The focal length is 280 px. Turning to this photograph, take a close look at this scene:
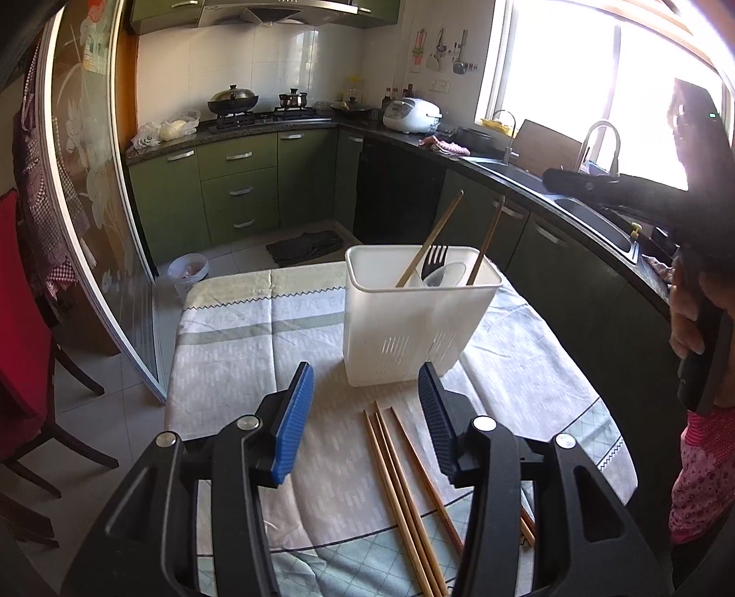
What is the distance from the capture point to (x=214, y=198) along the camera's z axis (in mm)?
1385

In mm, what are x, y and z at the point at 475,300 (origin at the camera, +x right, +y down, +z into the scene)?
(101, -1, 247)

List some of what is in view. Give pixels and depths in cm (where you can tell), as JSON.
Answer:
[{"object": "sink", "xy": [591, 216], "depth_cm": 87.7}, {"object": "small bin", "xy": [189, 272], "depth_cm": 133.2}, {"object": "white plastic utensil holder", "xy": [414, 316], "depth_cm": 24.6}, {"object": "cloth-covered table", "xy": [239, 339], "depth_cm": 35.6}, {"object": "red chair", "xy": [24, 349]}, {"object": "white spoon", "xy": [448, 276], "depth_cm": 27.5}]

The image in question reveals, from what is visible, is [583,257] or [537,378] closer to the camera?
[537,378]

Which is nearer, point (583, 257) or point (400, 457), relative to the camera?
point (400, 457)

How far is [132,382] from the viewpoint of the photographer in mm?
925

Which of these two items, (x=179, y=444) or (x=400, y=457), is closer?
(x=179, y=444)

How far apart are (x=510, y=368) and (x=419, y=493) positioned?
227 millimetres

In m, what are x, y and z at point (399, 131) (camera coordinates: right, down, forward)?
(0.189, -0.937, 1.358)

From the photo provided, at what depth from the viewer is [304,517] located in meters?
0.207

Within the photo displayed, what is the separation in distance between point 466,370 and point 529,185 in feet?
3.544

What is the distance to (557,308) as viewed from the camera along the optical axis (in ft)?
2.655

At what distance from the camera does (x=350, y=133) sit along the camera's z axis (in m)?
1.442

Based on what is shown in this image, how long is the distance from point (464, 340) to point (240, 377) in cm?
26.7

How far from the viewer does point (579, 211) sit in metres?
0.912

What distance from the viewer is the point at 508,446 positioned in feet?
0.227

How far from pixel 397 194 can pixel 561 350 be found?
1.128 meters

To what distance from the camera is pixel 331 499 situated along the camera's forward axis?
8.85 inches
